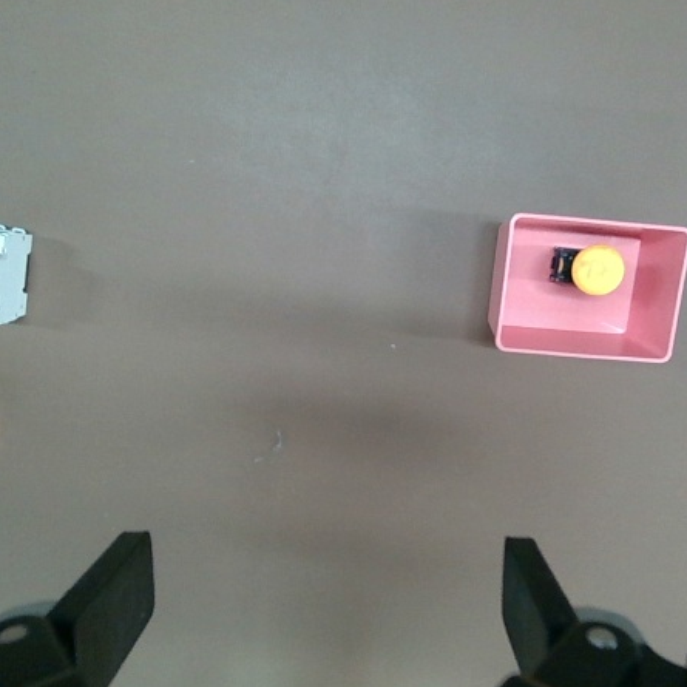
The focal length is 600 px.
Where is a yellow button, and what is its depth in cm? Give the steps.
Position in the image: (596, 269)
Opposite edges: (571, 270), (624, 270)
Apparent size = 624 - 571 = 53 px
Real size ≈ 4.1 cm
Distance from the camera = focal length × real size / apparent size = 600 × 4.1 / 53 = 46.4 cm
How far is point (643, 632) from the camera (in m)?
0.61
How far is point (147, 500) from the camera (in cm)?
57.2
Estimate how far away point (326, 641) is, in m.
0.61
